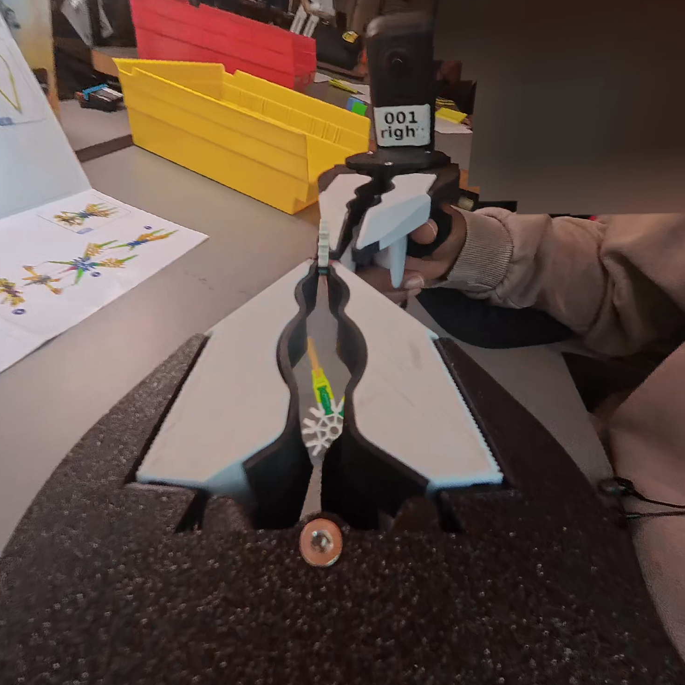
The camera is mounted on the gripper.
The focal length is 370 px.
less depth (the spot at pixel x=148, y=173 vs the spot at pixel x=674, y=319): the spot at pixel x=674, y=319
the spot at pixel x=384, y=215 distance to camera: 17.9 cm
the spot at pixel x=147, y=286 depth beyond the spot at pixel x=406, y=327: 20.0 cm
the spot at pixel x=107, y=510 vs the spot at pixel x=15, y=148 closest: the spot at pixel x=107, y=510
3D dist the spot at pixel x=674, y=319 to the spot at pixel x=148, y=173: 59.5 cm
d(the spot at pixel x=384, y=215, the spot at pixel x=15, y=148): 36.0 cm
